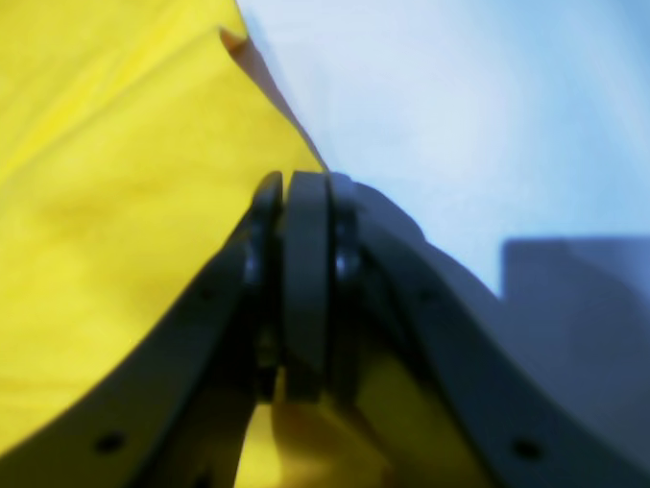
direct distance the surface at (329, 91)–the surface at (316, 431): 7.7 cm
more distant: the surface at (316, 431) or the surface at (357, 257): The surface at (316, 431)
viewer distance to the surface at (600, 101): 10.7 cm
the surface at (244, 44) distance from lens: 13.1 cm
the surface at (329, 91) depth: 12.4 cm
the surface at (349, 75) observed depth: 12.3 cm
